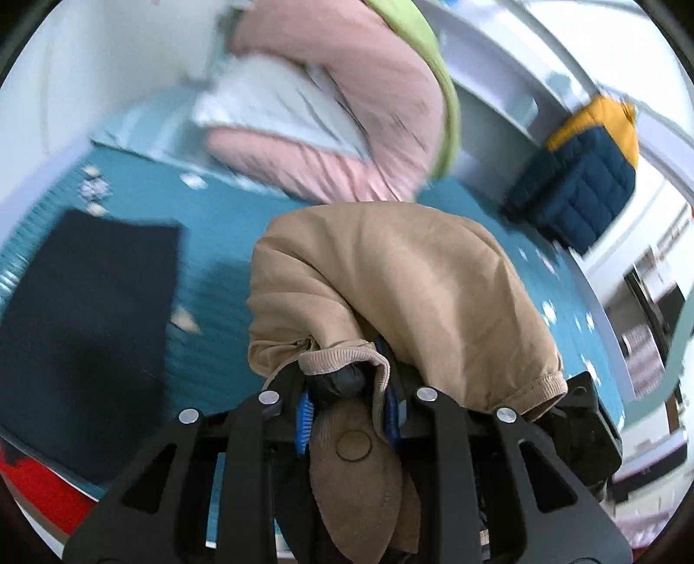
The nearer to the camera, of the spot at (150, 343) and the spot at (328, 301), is the spot at (328, 301).
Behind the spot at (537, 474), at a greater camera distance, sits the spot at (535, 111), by 614 mm.
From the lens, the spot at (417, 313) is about 99 mm away.
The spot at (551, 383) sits 77 mm from the camera.
